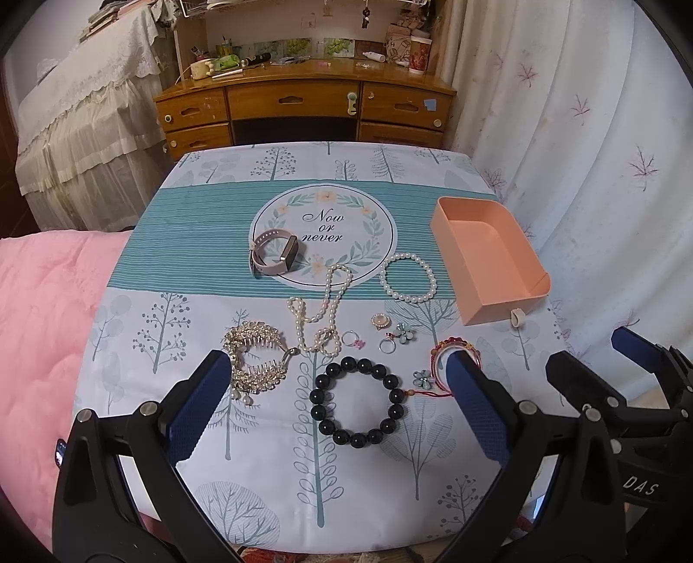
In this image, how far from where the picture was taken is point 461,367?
9.5 cm

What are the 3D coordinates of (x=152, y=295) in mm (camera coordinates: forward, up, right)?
(289, -30, -248)

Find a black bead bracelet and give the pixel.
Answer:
(357, 402)

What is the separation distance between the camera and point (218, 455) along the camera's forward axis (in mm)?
190

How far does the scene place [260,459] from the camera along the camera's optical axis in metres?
0.19

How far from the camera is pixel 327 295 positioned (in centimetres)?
30.0

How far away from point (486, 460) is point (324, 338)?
222 mm

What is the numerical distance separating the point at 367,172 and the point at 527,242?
295 millimetres

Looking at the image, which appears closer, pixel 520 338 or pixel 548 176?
pixel 520 338

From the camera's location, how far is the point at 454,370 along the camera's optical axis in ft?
0.33

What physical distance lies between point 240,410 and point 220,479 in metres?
0.08

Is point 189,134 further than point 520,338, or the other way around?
point 189,134

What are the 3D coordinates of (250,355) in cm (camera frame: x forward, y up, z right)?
(25.5, -8.6, -9.2)

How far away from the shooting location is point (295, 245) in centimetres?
32.6

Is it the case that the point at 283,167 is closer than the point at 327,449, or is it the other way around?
the point at 327,449

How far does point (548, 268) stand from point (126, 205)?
1.67 metres

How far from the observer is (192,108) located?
0.79 meters

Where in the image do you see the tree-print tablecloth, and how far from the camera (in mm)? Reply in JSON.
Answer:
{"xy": [143, 269], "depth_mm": 312}

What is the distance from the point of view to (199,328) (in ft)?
0.88
